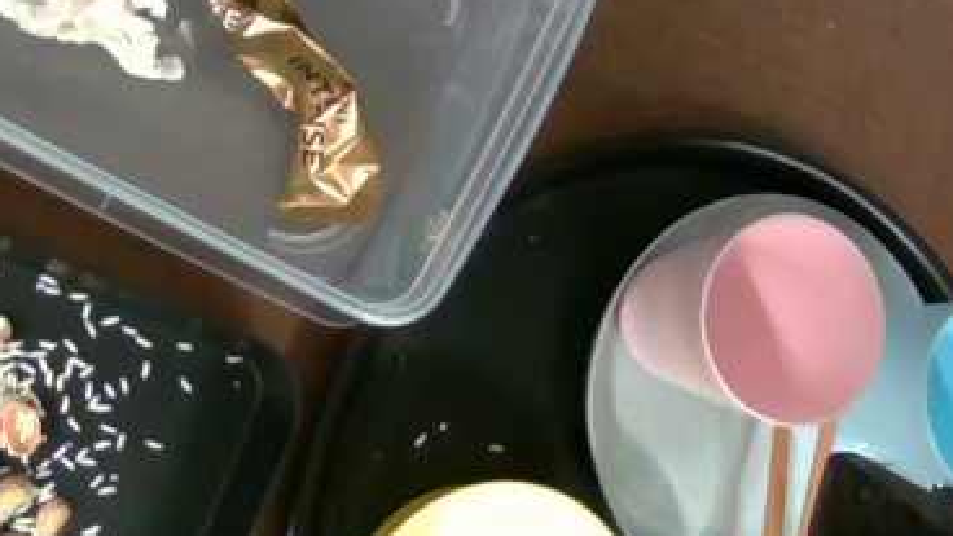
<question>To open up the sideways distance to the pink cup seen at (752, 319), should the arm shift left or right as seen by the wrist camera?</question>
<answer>left</answer>
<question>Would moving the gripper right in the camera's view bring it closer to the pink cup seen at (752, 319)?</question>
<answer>yes</answer>
